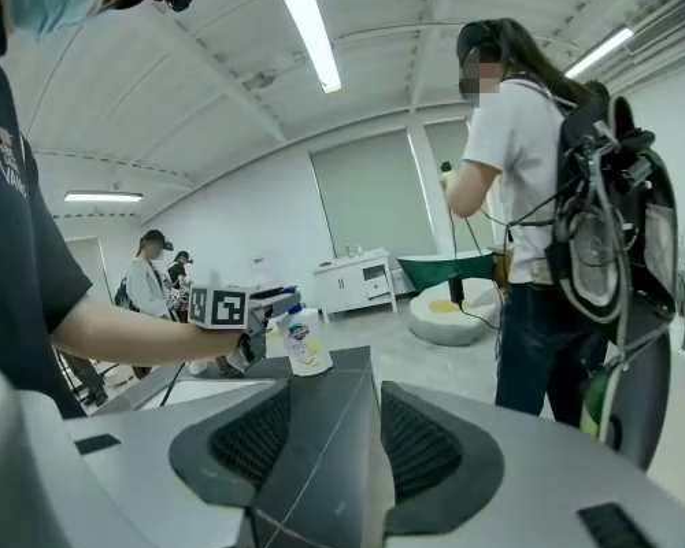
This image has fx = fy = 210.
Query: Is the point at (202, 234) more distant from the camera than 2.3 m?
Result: Yep.
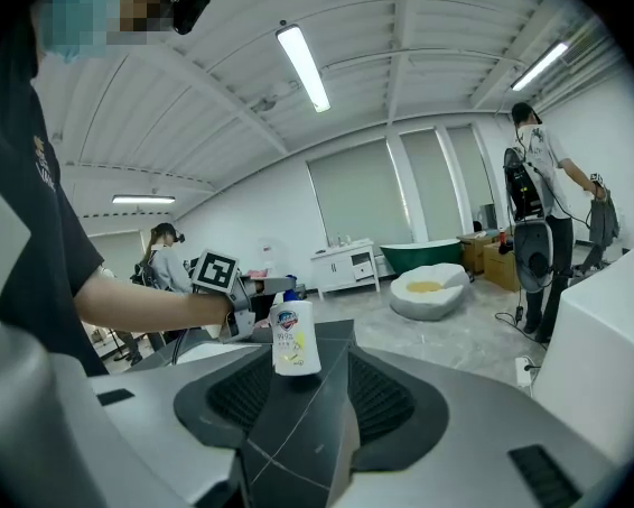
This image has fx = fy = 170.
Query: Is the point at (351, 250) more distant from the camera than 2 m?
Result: Yep.
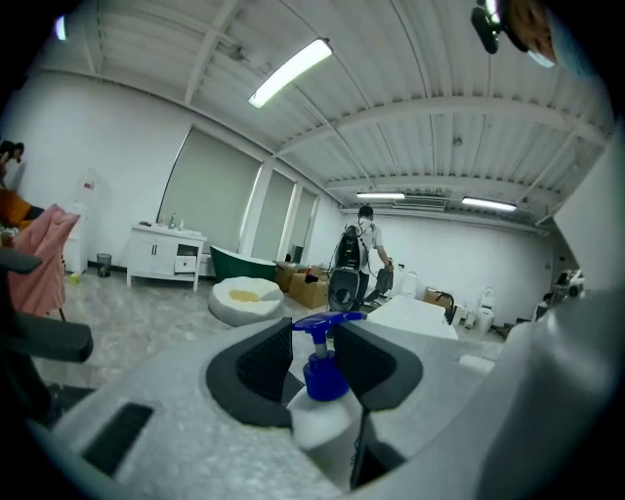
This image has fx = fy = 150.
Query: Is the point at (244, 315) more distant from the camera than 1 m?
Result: Yep.
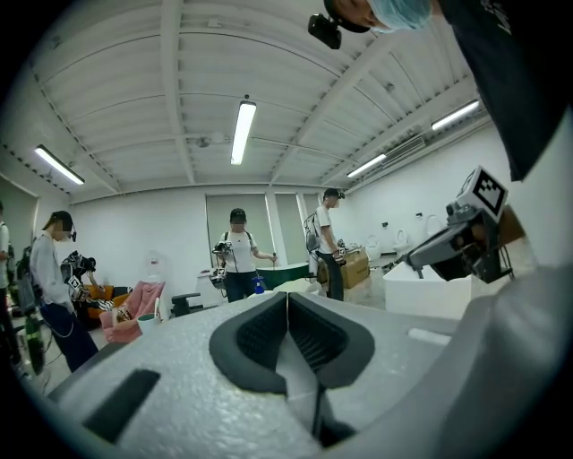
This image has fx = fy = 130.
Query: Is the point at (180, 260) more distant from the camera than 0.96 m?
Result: Yep.
